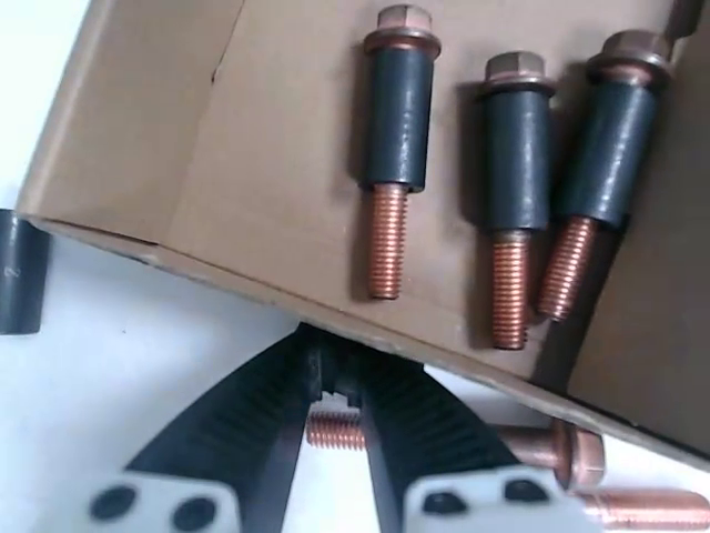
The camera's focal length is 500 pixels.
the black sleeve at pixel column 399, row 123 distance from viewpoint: 12.4 centimeters
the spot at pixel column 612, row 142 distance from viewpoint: 11.9 centimeters
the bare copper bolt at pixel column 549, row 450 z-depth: 12.2 centimeters
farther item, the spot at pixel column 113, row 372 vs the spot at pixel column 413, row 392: The spot at pixel column 113, row 372
